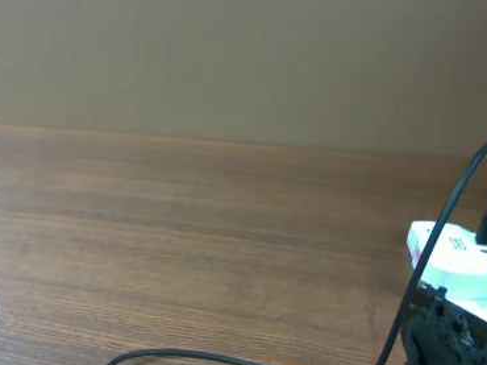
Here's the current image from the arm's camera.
> How far should the hand move laterally to line up with the socket at pixel (473,260)? Answer in cm. Just the number. Use signs: + is right.
+20.0
> By how much should the gripper move forward to bring its tips level with the socket at pixel (473,260)? Answer in cm. Just the number.
17.9
